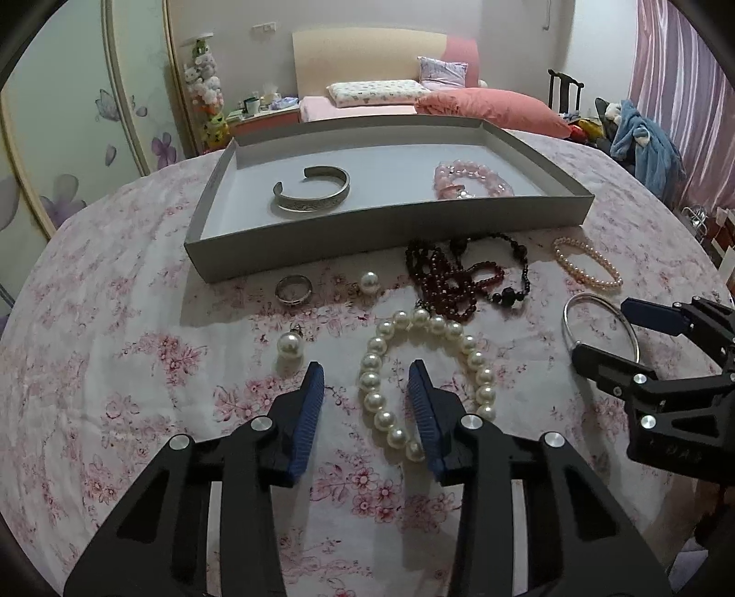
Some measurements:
For the spot at column 418, row 103 versus the spot at column 330, row 344, the deeper object is the spot at column 418, row 103.
The spot at column 364, row 464 has a depth from the camera of four inches.
Of the spot at column 524, row 390 and the spot at column 270, row 269, the camera is closer to the spot at column 524, row 390.
